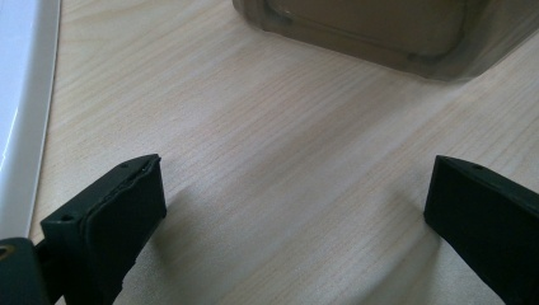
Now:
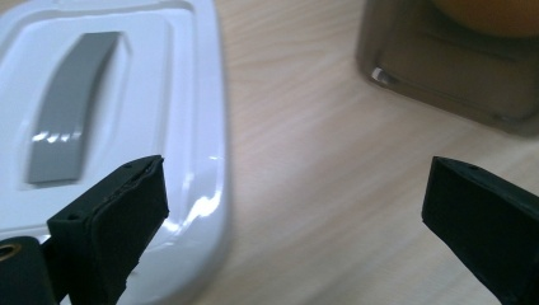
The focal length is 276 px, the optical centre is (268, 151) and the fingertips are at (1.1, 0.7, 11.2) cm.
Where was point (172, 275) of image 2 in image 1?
out of view
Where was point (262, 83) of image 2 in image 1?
[107, 41]
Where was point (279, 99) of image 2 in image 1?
[127, 61]
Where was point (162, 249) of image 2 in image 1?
out of view
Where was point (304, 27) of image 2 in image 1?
out of view
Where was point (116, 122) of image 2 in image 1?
out of view
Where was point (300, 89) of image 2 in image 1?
[159, 44]
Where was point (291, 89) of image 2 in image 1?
[147, 45]
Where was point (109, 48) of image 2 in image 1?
out of view
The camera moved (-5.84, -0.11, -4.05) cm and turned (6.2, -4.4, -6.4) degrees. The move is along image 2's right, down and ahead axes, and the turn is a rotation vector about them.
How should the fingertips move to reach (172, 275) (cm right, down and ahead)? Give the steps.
Match in image 1: out of view, so can't triangulate
Depth by eye ≈ 12.0 cm
Right of the camera = (x - centre x) × depth / focal length = (172 - 268) × 12.0 / 276 = -4.2 cm
Down from the camera = (y - centre y) × depth / focal length = (275 - 151) × 12.0 / 276 = 5.4 cm
From the fingertips = (right, down, depth) - fingertips = (-4.2, 5.4, 12.0) - (1.1, 0.7, 11.2) = (-5.3, 4.7, 0.8) cm
If I closed now, would that point be between the fingertips? no
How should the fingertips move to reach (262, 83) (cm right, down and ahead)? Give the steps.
Match in image 1: (107, 41)
Lens distortion: small
Corrected for the turn = (107, 41) rotated by (-6.2, 4.4, 6.4) degrees = (150, 63)
Parallax in x = 150 - 262 = -112 px
Pixels from centre = 150 - 268 = -118 px
Depth = (focal length × move right - pixels from centre × move ahead) / parallax = (276 × (-5.84) - (-118) × (-4.05)) / (-112) = (-1611.84 - 477.9) / (-112) = -2089.74 / (-112) = 18.7 cm
Right of the camera = (x - centre x) × depth / focal length = (262 - 268) × 18.7 / 276 = -0.4 cm
Down from the camera = (y - centre y) × depth / focal length = (83 - 151) × 18.7 / 276 = -4.6 cm
From the fingertips = (right, down, depth) - fingertips = (-0.4, -4.6, 18.7) - (1.1, 0.7, 11.2) = (-1.5, -5.3, 7.5) cm
If I closed now, would that point be between the fingertips? no
